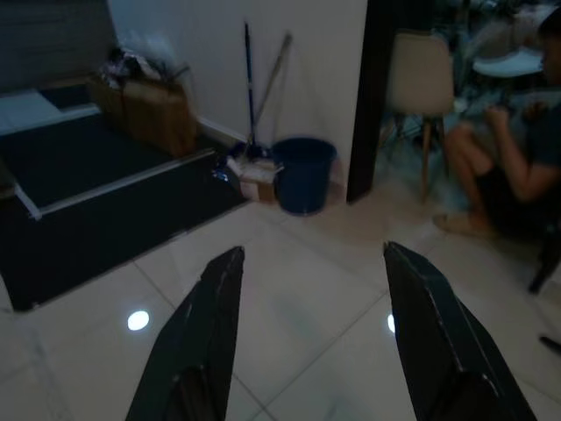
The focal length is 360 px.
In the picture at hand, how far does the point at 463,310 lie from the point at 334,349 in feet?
3.464

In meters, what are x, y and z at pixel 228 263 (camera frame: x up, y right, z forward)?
(-0.017, -0.017, 0.108)

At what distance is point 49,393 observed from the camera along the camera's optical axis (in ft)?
3.139

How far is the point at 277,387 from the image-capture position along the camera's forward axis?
0.969 m

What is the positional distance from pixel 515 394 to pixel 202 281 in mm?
76

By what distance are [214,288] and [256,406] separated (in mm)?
984

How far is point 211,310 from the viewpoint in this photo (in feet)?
0.255

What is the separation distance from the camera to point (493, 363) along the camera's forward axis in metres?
0.069

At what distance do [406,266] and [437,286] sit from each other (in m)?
0.011

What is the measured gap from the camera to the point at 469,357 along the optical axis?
68 millimetres

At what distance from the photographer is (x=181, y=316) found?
0.075 metres

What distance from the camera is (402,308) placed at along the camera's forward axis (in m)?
0.094

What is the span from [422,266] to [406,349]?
22 millimetres

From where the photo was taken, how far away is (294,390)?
0.960 m

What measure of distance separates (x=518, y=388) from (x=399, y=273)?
0.120ft

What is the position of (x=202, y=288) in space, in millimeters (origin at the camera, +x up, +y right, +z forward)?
(-20, -20, 89)

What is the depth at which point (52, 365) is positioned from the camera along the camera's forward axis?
1.016 metres

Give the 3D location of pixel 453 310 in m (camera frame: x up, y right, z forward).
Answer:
(-0.022, 0.036, 0.076)
